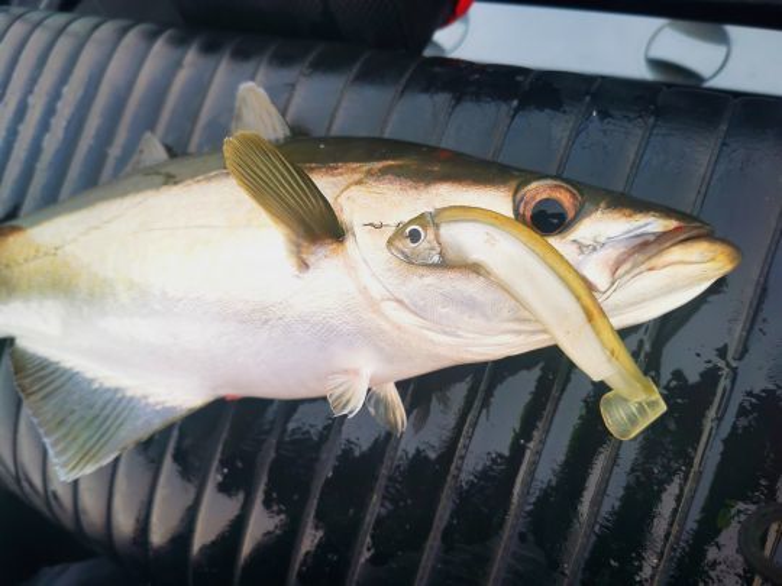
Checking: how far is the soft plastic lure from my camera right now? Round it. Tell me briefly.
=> About 36 centimeters.
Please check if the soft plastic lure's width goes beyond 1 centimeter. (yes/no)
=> yes
